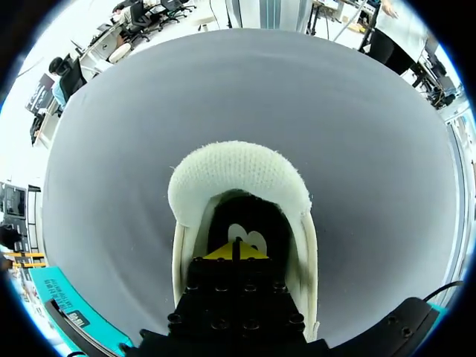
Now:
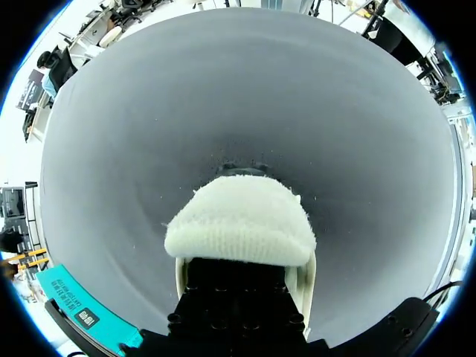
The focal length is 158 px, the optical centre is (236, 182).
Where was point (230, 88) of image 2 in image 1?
[231, 104]
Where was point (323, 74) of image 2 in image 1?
[317, 87]
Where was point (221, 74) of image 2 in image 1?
[222, 91]
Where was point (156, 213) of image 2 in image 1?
[159, 221]
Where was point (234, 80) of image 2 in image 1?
[235, 97]
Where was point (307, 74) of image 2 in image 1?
[302, 88]
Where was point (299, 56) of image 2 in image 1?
[294, 72]
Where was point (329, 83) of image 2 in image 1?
[323, 95]
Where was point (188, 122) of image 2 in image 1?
[192, 135]
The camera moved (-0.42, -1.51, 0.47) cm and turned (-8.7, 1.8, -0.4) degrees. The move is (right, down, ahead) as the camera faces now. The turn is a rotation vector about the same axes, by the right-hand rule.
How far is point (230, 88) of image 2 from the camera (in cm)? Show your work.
In image 1: (231, 104)
Lens distortion: too large to triangulate
Depth ≈ 15.1 cm
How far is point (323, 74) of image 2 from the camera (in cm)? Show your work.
In image 1: (317, 87)
Lens distortion: too large to triangulate
Depth ≈ 14.2 cm
